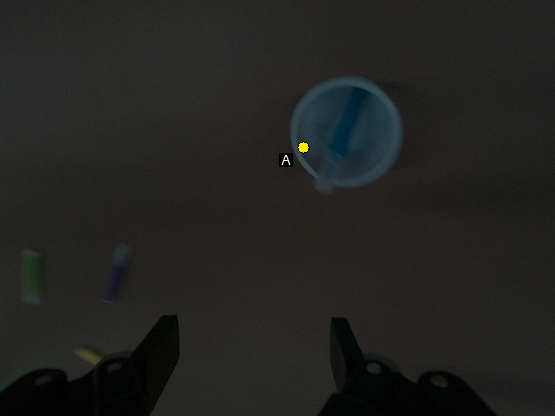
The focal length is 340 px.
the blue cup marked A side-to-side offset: 3.5 cm to the right
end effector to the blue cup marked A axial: 15.9 cm
